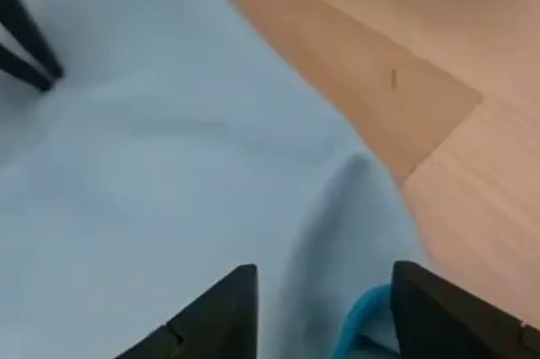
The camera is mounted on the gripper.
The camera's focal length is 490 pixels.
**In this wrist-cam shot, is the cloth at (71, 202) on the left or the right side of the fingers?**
left

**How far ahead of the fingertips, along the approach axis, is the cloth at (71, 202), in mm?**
about 85 millimetres

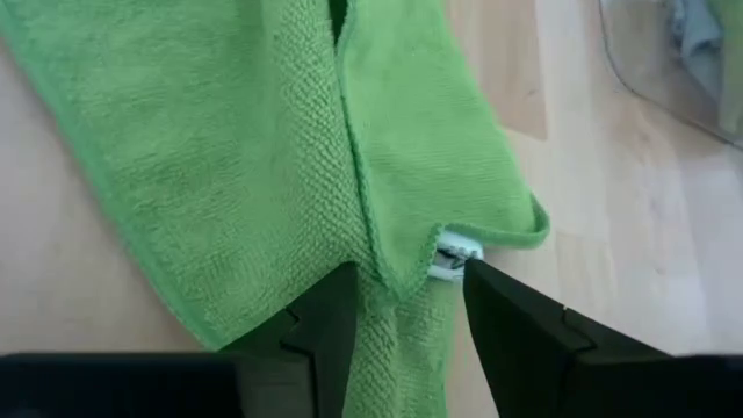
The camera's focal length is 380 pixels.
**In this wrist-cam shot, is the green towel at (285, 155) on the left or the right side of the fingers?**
left

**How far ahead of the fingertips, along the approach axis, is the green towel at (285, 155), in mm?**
about 19 millimetres

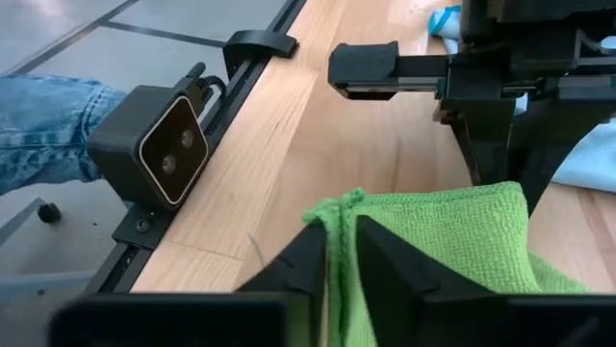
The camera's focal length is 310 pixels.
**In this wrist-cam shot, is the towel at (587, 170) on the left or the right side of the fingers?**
right

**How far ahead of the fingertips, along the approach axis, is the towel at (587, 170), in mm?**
about 82 millimetres

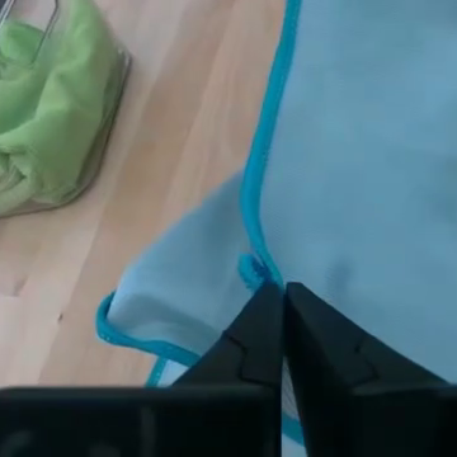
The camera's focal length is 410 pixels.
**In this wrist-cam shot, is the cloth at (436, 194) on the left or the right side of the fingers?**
right

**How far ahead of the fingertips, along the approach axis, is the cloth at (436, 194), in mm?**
about 53 millimetres

